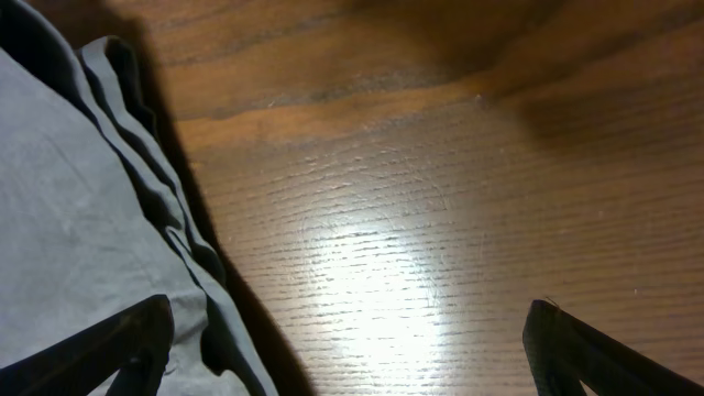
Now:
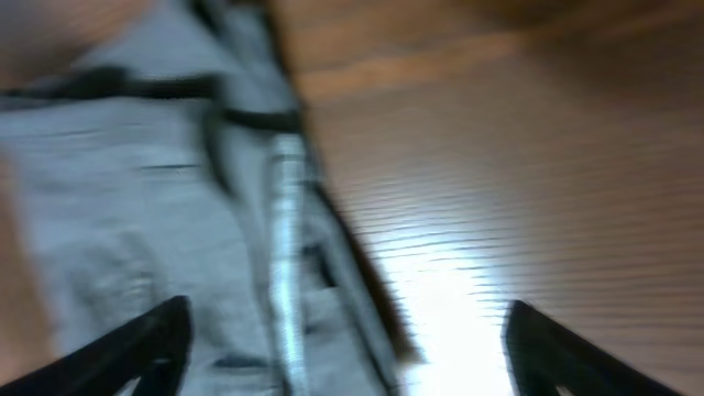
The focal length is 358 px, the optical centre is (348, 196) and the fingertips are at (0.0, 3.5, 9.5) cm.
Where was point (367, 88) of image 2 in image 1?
[262, 139]
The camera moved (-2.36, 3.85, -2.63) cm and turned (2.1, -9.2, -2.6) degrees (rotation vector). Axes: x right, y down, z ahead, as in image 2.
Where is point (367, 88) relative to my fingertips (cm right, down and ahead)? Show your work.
Same point in image 1: (262, 139)
Lens distortion: small
Without the rotation = (262, 139) rotated by (-2.1, 9.2, 2.6) degrees = (324, 151)
Shift in y = 151 - 88 = 63 px
Pixels from centre = 151 - 196 = -45 px
Depth = (focal length * move down - pixels from centre * move ahead) / shift = (358 * 3.85 - (-45) * (-2.63)) / 63 = (1378.3 - 118.35) / 63 = 1259.95 / 63 = 20.0 cm
Right of the camera = (x - centre x) * depth / focal length = (367 - 348) * 20.0 / 358 = 1.1 cm
Down from the camera = (y - centre y) * depth / focal length = (88 - 196) * 20.0 / 358 = -6.0 cm
Offset = (right, down, depth) - fingertips = (1.1, -6.0, 20.0) - (0.0, 3.5, 9.5) = (1.1, -9.5, 10.5) cm
If I closed now, would that point be between the fingertips? no
